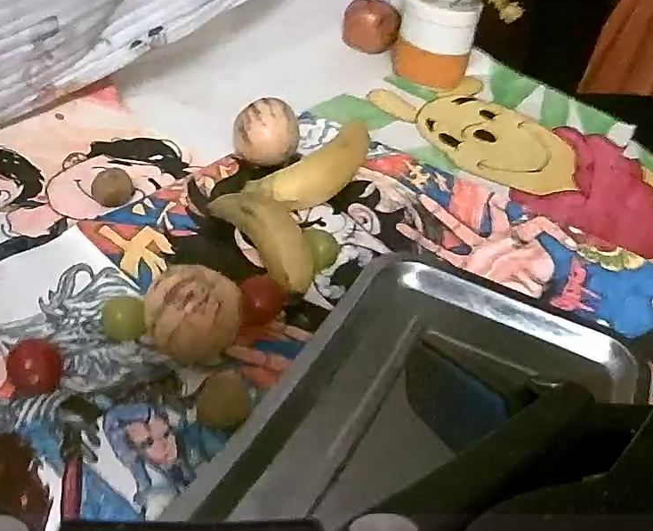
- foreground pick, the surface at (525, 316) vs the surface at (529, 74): the surface at (525, 316)
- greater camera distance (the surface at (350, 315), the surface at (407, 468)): the surface at (350, 315)
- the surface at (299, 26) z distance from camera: 28.1 inches
